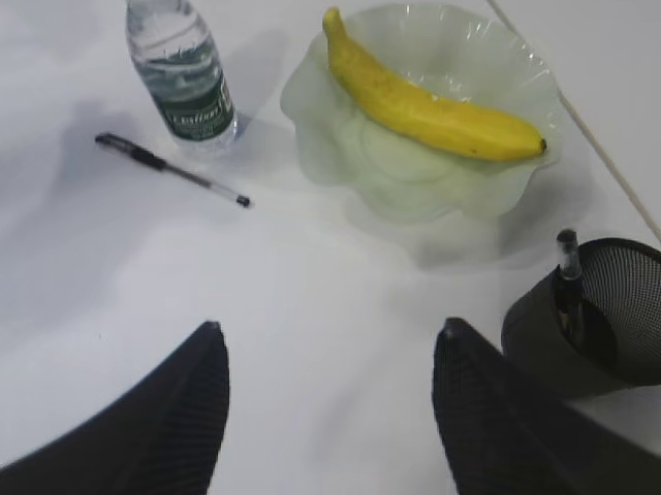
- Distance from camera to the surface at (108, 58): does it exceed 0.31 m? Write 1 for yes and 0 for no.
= 1
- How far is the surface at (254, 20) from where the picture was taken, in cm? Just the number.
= 52.0
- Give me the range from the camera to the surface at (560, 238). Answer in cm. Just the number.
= 26.4
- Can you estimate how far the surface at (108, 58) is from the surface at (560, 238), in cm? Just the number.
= 44.7
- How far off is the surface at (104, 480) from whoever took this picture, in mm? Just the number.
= 62
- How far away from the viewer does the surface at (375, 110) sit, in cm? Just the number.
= 43.7
